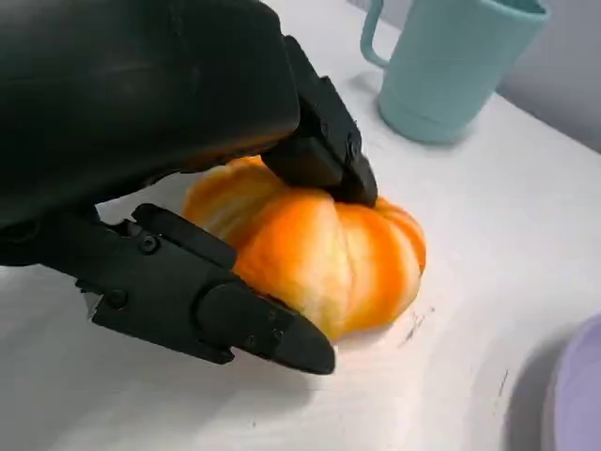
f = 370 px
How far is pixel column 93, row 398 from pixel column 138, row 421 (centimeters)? 1.7 cm
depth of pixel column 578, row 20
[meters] 0.316 m
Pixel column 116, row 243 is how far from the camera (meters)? 0.077 m
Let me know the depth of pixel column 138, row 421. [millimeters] 120 mm
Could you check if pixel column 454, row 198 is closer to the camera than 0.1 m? No
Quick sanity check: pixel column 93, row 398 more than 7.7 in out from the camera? No
